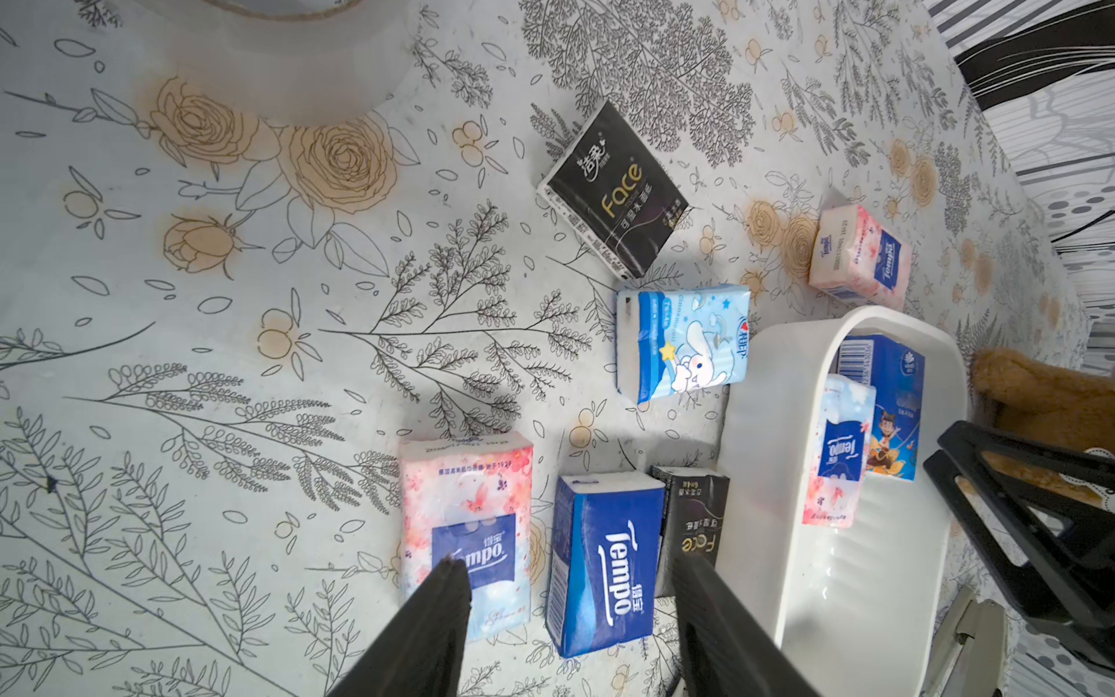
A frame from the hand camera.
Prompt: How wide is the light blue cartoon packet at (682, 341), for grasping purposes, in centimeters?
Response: 4.8

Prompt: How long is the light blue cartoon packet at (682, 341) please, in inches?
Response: 2.9

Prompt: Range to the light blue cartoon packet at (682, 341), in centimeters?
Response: 19.6

